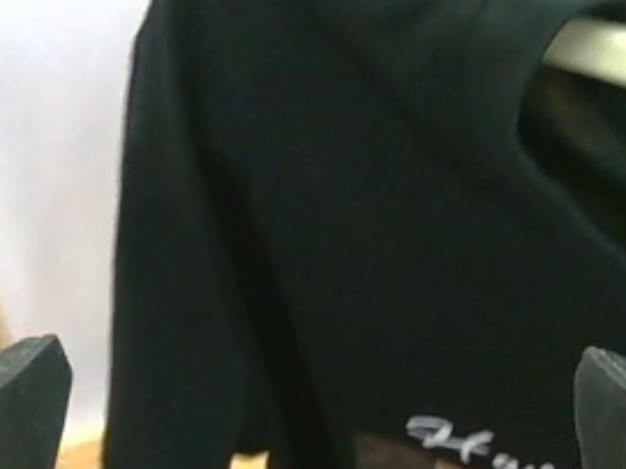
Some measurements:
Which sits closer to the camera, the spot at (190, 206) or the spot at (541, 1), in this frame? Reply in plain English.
I'd say the spot at (541, 1).

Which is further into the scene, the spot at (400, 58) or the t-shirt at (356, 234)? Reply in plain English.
The t-shirt at (356, 234), it's more distant.

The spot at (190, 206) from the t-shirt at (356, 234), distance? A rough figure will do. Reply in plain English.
The distance is about 6 centimetres.

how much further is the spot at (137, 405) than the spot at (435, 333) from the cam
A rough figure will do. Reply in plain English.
The spot at (137, 405) sits 7 centimetres further back.

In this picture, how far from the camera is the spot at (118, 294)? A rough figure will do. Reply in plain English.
The depth is 33 centimetres.

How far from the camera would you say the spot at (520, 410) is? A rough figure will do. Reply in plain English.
Roughly 27 centimetres from the viewpoint.

